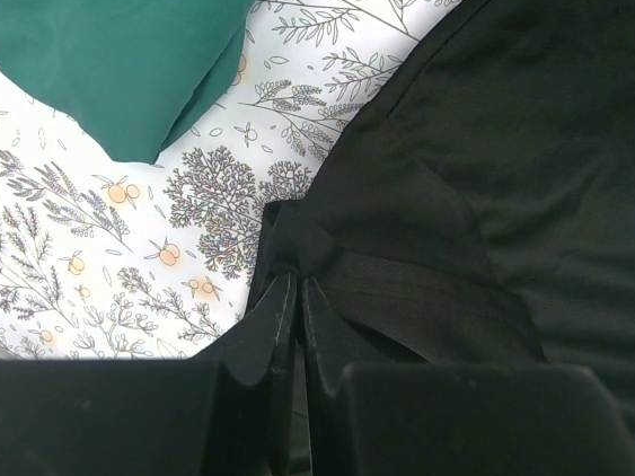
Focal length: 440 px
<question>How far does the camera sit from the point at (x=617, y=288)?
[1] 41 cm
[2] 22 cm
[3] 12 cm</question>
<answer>2</answer>
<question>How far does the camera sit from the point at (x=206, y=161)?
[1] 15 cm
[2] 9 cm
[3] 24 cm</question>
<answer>3</answer>
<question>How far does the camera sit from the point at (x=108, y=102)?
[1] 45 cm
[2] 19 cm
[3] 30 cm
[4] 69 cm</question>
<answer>2</answer>
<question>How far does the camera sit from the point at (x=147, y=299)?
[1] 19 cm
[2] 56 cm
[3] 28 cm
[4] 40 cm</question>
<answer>3</answer>
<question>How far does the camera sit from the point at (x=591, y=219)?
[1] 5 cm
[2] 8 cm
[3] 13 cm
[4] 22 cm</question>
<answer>4</answer>
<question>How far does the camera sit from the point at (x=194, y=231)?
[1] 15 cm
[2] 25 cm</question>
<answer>2</answer>
